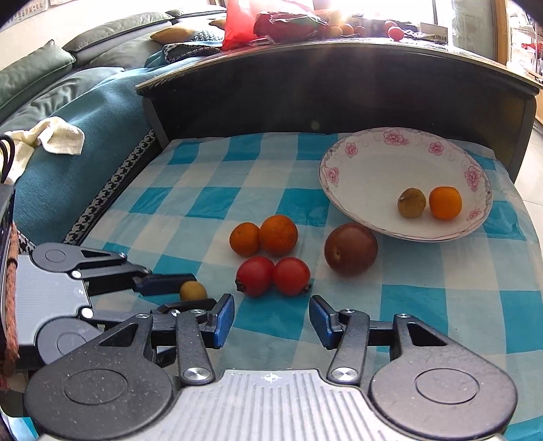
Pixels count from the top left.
Input: Check which of the white floral plate at <360, 159> and the dark brown round fruit at <350, 248> is farther from the camera. Answer in JSON.
Output: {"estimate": "white floral plate"}
Input: What's the z-distance of point <291, 177> from the camera? (in centimetres) Roughly is fine. Answer in JSON.
Output: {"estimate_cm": 29}
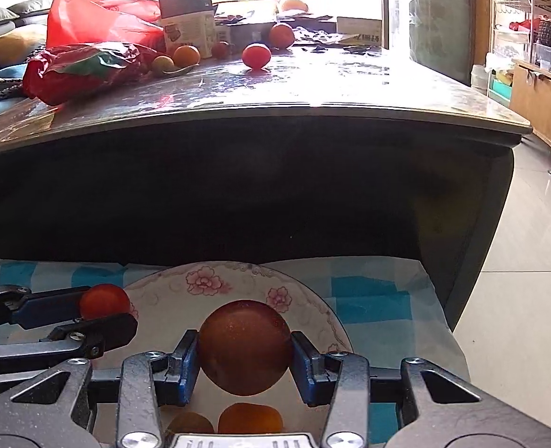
Input: Check which of the larger dark red fruit at <244, 346> and the blue-checked cloth at <367, 299> is farther from the camera. Answer in JSON.
Output: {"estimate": "blue-checked cloth"}
Input: What's the z-distance of the orange fruit at <250, 418> from the camera? (in centimetres) Roughly is fine. Answer in JSON.
Output: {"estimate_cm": 15}
